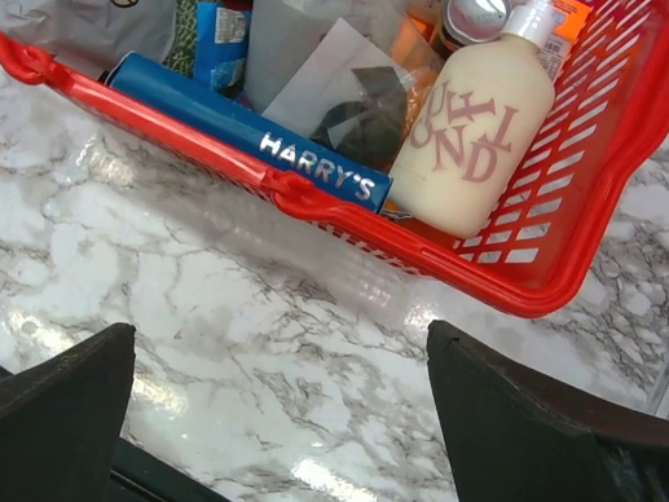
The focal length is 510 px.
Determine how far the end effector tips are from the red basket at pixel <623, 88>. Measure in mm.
roughly 249 mm

